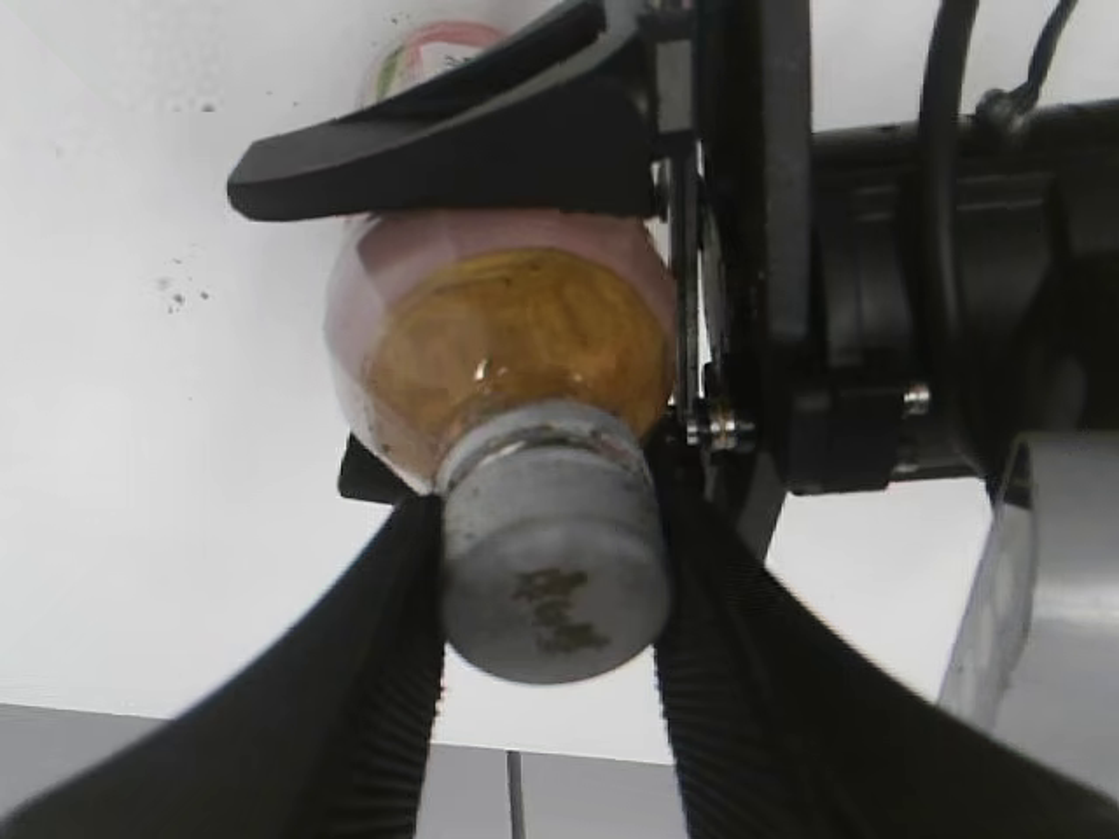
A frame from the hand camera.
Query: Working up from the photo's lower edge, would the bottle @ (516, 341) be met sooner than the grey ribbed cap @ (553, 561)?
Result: no
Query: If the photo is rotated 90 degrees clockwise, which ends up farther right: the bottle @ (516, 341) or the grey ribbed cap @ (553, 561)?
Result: the bottle
